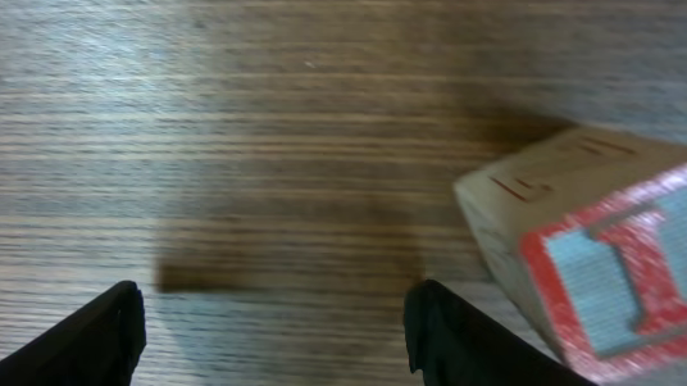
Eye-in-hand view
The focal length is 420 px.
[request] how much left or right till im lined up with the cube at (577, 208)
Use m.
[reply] right by 0.044
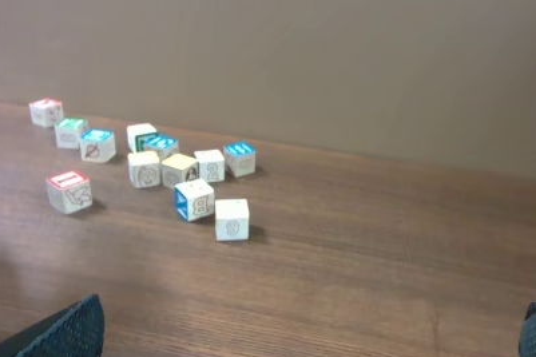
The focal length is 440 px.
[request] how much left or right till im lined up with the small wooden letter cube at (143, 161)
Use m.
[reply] left by 0.191
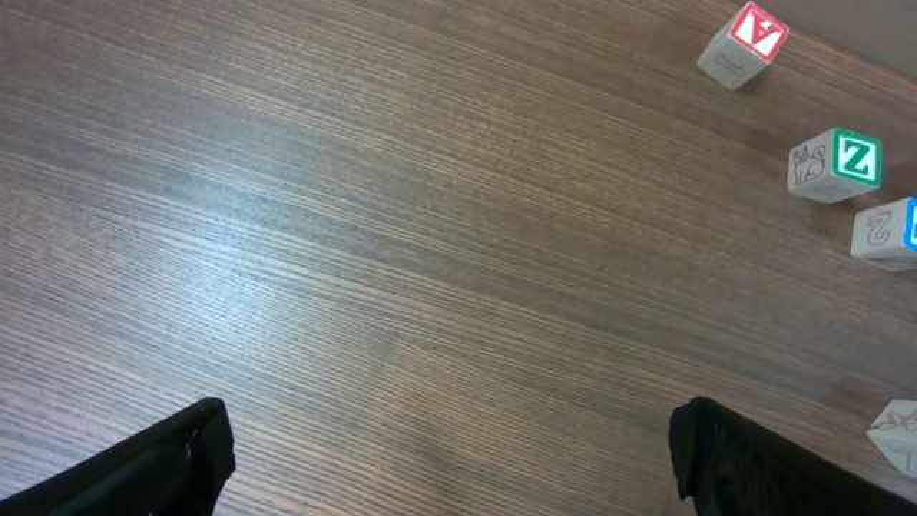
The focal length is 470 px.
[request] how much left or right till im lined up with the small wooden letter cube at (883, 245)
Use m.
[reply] right by 0.241
